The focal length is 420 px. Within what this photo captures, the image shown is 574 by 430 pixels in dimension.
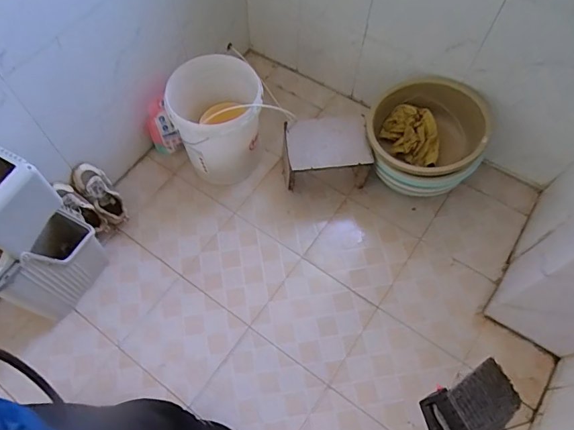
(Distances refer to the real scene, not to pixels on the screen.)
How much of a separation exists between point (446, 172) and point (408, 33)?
0.484 meters

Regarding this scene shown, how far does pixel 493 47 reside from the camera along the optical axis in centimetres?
133.5

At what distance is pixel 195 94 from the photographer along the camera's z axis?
1.496 metres

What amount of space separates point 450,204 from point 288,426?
96.3 cm

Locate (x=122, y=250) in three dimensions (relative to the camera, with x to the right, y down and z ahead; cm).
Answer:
(-59.0, 12.8, 147.0)

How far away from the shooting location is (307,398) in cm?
128.7

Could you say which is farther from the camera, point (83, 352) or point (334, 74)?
point (334, 74)

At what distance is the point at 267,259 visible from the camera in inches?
58.91

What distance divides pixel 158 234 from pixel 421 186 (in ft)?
3.089

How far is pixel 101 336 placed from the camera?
1.330 meters

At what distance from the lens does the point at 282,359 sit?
4.397 feet

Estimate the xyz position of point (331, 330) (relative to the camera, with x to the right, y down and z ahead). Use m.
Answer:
(0.145, 0.378, 1.383)

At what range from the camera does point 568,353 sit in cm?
129.3

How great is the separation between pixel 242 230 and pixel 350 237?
39.2 cm

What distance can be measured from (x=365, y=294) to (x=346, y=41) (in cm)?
96.8

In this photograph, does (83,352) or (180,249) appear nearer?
(83,352)

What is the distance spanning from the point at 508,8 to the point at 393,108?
1.453 ft

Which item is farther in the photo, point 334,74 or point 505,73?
point 334,74

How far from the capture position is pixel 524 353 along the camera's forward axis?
135.0 centimetres

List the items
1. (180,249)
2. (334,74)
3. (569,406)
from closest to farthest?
(569,406) → (180,249) → (334,74)

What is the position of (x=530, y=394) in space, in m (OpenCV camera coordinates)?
(0.742, 0.551, 1.331)

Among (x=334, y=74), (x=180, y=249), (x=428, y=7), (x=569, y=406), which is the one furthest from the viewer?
(x=334, y=74)

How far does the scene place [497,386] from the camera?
1.030m
